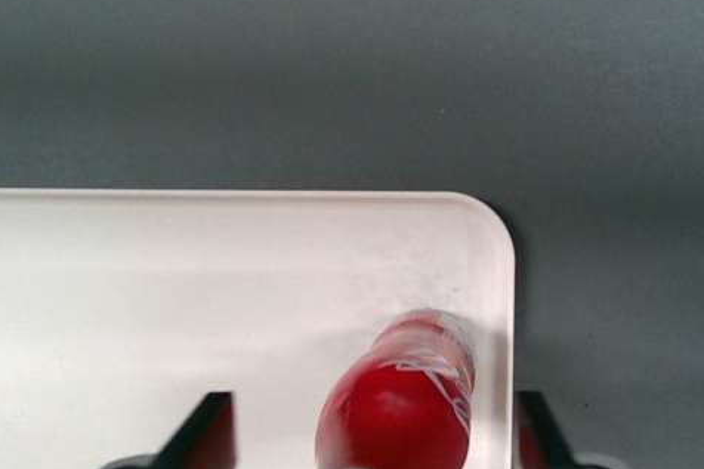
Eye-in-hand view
Prompt: The bottle: how far above or below the gripper axis, as the wrist camera sees it in cm? Use a full sentence.
Response: In the tool frame, the up-or-down offset from the tool line to the bottle is 1.7 cm down.

Prompt: Right or left: which way to slide the gripper toward the tray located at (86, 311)? Use a full sentence.
Response: With respect to the fingers, the tray is located on the left.

Prompt: Along the approach direction, how far must the gripper still advance to reach the tray in cm? Use a full sentence.
Response: The axial distance from the jaws to the tray is 16.9 cm.

Prompt: How far left/right must the TCP travel to sit in line with the bottle in cm? Use a full sentence.
Response: The lateral offset of the bottle from the gripper fingertips is 0.6 cm to the right.

Prompt: What's the approach-axis offset to the bottle from the fingertips in cm? Use a full sentence.
Response: The forward distance from the fingertips along the approach axis to the bottle is 1.3 cm.

